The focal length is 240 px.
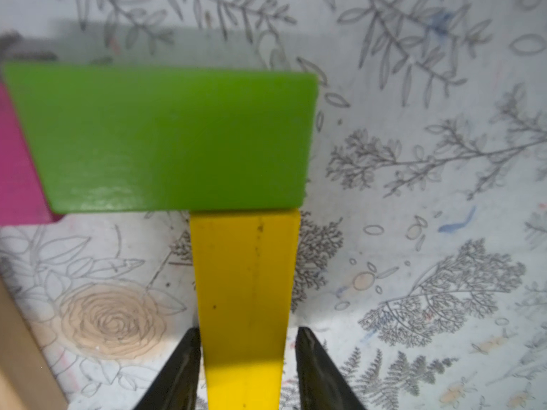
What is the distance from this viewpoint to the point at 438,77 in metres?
0.073

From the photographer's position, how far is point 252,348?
0.081m

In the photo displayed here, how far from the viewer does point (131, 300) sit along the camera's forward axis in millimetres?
82

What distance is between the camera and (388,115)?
7.4cm

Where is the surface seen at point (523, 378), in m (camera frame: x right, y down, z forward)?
(0.153, 0.100, 0.165)

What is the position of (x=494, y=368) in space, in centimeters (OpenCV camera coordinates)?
(12.6, 8.8, 15.2)

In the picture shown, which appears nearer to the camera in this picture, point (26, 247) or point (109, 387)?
point (26, 247)

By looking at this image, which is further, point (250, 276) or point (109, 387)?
point (109, 387)

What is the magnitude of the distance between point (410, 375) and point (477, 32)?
5.84 inches

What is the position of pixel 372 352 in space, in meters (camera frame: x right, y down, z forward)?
(0.048, 0.068, 0.124)

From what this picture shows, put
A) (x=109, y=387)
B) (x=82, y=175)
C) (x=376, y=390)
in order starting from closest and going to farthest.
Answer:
1. (x=82, y=175)
2. (x=109, y=387)
3. (x=376, y=390)

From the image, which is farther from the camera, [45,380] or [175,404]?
[45,380]

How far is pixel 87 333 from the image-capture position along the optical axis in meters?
0.084

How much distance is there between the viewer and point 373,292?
10.5 centimetres

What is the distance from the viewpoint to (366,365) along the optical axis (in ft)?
0.418

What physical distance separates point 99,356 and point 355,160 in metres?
0.119

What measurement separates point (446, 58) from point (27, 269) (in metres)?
0.138

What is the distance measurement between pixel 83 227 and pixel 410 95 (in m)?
0.104

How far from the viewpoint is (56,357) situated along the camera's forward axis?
86mm

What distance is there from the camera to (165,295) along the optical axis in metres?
0.084

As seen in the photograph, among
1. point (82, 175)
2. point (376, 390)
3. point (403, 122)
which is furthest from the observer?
point (376, 390)

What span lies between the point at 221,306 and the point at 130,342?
0.051 meters

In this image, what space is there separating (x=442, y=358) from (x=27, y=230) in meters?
0.192
